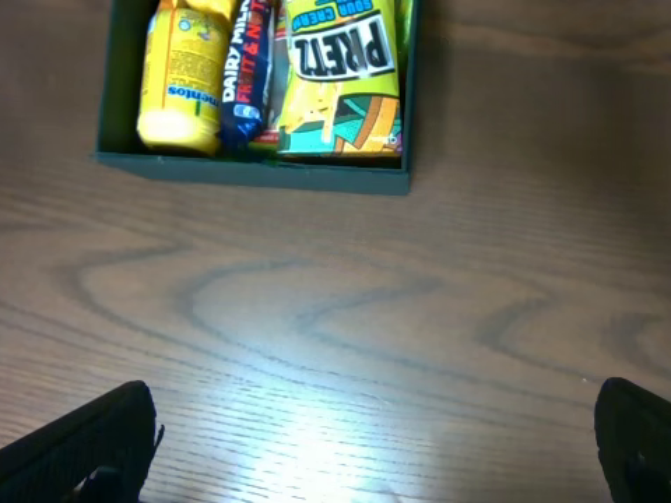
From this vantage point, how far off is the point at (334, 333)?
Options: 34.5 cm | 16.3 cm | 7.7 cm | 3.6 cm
34.5 cm
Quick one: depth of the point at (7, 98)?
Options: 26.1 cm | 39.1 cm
39.1 cm
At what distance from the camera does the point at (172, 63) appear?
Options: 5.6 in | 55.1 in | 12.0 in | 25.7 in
12.0 in
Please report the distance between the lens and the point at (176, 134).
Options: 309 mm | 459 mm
309 mm
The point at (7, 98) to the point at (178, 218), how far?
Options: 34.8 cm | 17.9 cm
17.9 cm
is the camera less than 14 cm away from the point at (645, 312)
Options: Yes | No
No
